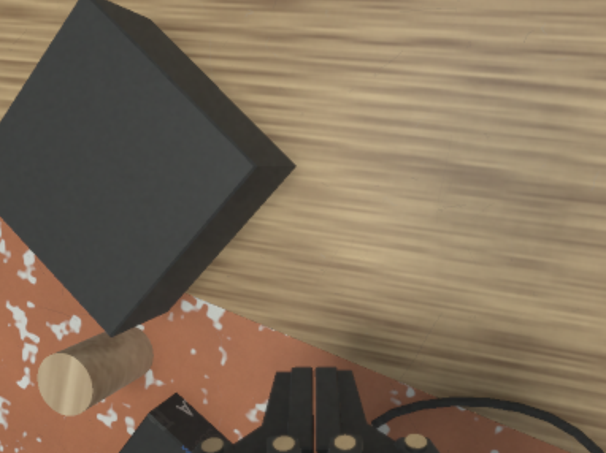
Going straight from the surface at (289, 281) to the cylinder at (94, 369) covers 7.8 cm.
The photo places the cylinder at (94, 369) at a depth of 20.2 cm.
Seen from the camera, the box at (124, 165) lies at a depth of 18.6 cm.
Relative to the camera, the surface at (289, 281) sits at a depth of 21.4 cm.
The distance between the lens and the surface at (517, 277) is 18.7 cm.
The direct distance between the box at (124, 165) and the surface at (165, 13) works out to 6.9 cm.
The photo places the surface at (172, 227) at a depth of 18.3 cm.
The distance between the lens and the surface at (451, 130) is 19.0 cm.
